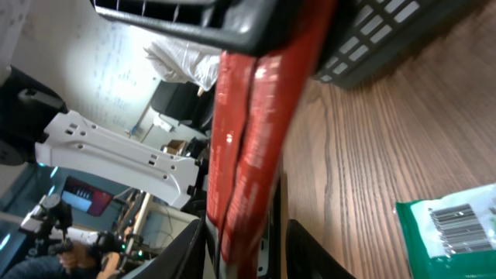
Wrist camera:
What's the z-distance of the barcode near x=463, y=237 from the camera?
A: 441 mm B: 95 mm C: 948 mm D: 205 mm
D
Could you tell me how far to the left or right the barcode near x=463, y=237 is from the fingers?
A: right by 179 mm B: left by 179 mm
A
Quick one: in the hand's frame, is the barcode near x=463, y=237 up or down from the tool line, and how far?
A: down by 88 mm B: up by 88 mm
A
